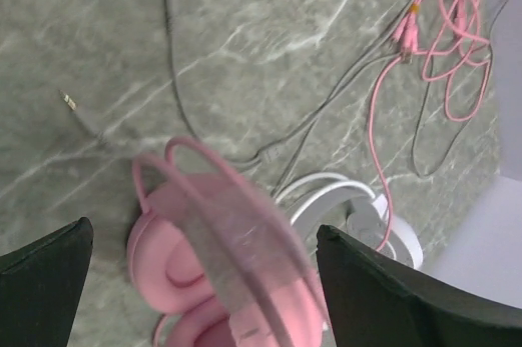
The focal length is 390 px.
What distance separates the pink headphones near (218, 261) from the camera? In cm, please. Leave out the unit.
17.6
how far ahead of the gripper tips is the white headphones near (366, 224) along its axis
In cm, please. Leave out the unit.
18.9
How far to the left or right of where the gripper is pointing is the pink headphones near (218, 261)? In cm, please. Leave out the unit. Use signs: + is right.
0.6
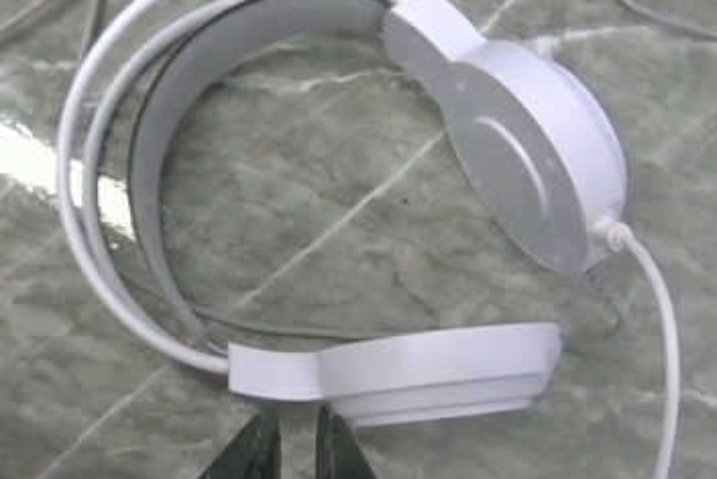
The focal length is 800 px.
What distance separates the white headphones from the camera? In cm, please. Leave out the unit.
29.3
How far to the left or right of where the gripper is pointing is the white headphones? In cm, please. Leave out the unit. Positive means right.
8.1
